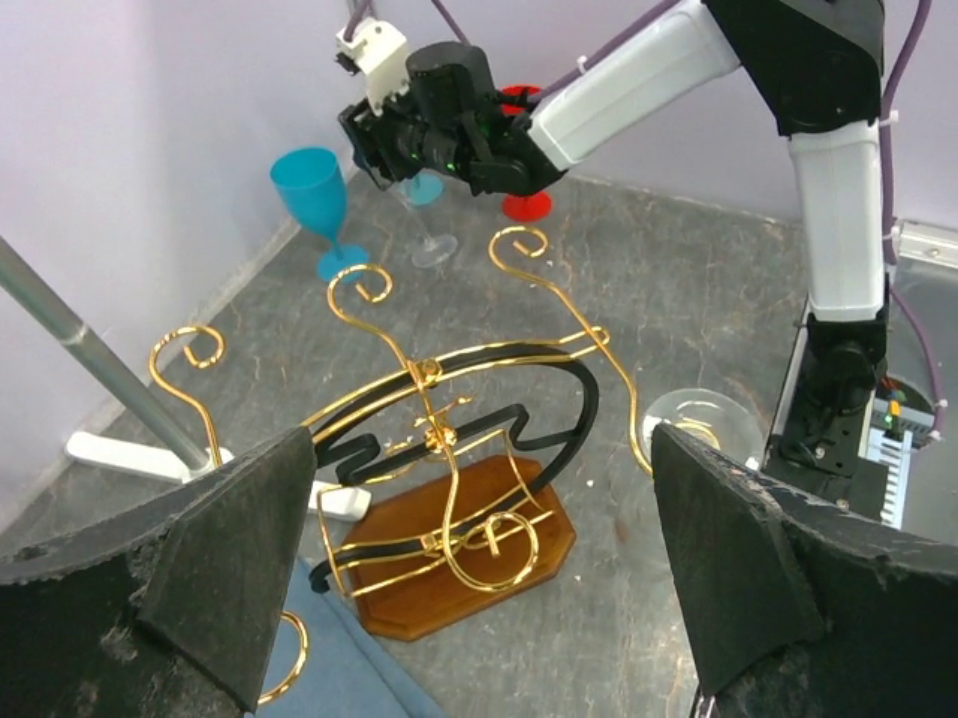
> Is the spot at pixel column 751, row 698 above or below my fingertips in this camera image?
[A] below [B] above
[A] below
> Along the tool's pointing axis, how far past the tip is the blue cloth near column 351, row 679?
23 millimeters.
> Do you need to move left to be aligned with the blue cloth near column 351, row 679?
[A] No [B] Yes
[B] Yes
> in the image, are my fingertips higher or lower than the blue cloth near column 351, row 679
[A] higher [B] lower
[A] higher
